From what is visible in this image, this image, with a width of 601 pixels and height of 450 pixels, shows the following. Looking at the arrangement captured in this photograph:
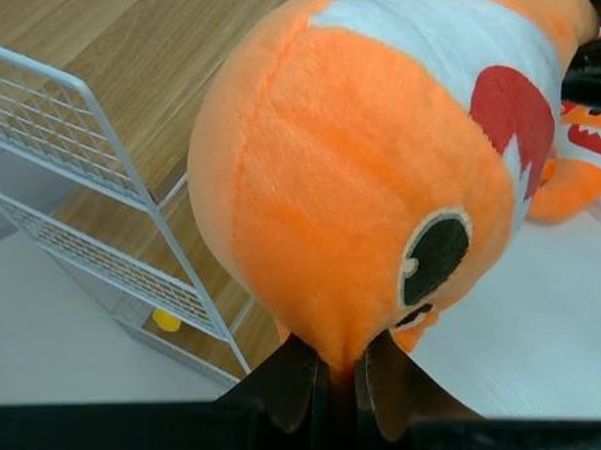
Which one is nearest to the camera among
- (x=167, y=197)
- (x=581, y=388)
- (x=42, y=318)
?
(x=167, y=197)

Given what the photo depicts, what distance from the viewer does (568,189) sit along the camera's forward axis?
651 millimetres

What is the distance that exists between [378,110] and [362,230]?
22mm

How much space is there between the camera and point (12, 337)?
0.658 metres

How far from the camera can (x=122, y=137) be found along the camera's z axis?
25.5 centimetres

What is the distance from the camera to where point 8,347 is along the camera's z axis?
65.1 centimetres

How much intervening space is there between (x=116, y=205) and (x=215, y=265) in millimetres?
107

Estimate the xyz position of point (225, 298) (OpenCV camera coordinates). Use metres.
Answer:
(-0.056, 0.056, 0.390)

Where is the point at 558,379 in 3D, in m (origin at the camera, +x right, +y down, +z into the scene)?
(0.300, 0.180, 0.570)

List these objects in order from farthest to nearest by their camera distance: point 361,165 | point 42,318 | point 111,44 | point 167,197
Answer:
point 42,318
point 111,44
point 167,197
point 361,165

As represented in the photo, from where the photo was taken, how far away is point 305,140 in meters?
0.097

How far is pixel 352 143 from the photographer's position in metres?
0.096

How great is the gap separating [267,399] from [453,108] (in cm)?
6.4

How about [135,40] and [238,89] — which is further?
[135,40]

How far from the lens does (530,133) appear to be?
0.374 feet

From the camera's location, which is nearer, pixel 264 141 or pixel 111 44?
pixel 264 141

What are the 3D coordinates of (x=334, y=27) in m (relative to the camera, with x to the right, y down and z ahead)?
(0.007, -0.038, 0.101)

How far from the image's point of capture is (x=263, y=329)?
0.623 meters

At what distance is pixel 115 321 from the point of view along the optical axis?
0.660m

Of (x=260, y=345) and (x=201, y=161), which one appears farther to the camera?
(x=260, y=345)

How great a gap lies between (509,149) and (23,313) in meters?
0.705

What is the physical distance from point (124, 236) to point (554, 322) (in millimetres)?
500

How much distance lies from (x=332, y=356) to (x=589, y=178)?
666 millimetres
